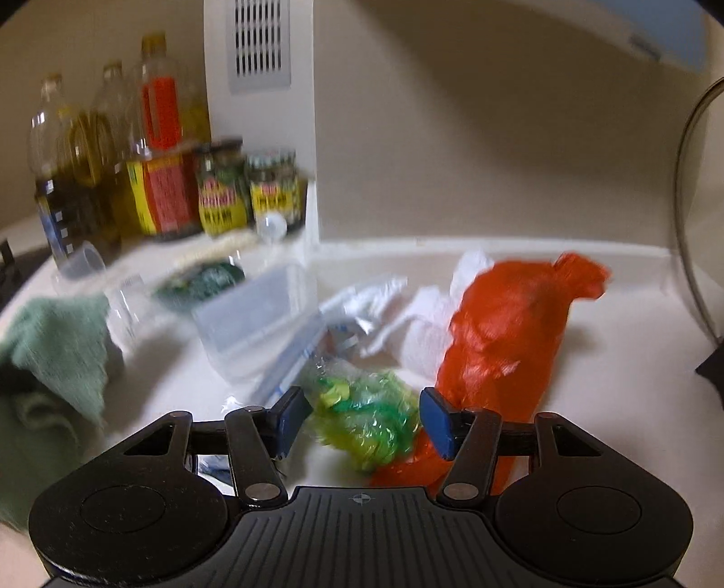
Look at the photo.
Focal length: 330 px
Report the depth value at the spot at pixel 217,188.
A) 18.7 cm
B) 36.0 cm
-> B
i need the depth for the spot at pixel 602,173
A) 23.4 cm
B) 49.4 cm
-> A
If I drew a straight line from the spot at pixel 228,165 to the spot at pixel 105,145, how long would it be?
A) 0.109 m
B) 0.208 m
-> B
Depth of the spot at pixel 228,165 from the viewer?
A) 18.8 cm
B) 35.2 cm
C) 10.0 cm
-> B
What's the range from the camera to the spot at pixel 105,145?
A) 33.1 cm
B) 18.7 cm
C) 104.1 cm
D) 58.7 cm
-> A
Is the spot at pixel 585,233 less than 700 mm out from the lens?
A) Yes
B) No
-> A
